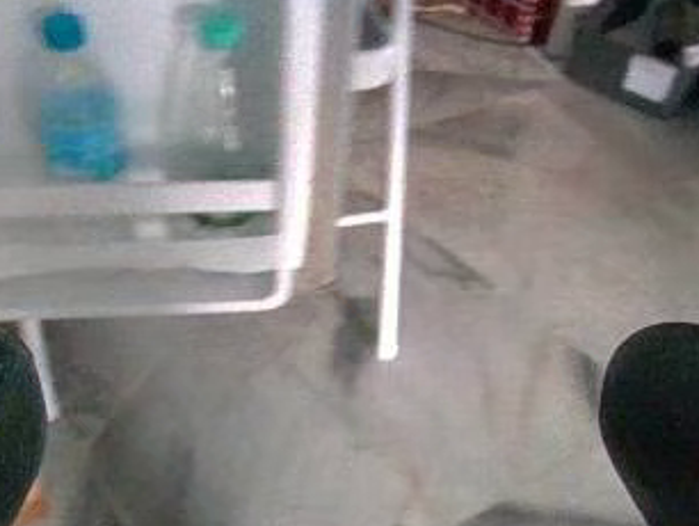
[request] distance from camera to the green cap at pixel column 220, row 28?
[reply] 65cm
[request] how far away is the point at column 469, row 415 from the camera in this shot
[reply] 106cm
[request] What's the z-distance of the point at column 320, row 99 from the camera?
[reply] 70cm
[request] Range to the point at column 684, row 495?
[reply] 9cm
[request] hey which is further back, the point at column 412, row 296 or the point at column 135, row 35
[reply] the point at column 412, row 296
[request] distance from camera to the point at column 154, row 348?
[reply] 109cm
